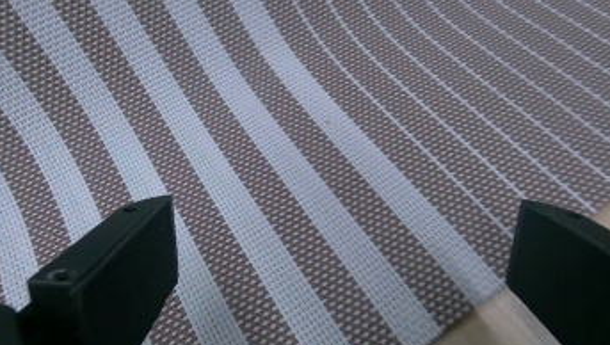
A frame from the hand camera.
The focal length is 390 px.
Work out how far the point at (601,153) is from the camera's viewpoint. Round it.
5 inches.
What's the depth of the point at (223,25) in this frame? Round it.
6 inches.
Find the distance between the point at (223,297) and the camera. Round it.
4 inches.
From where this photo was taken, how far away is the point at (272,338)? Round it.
4 inches.
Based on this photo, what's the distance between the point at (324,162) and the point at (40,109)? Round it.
4 inches.
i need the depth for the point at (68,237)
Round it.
5 inches.
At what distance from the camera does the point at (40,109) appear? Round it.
6 inches.
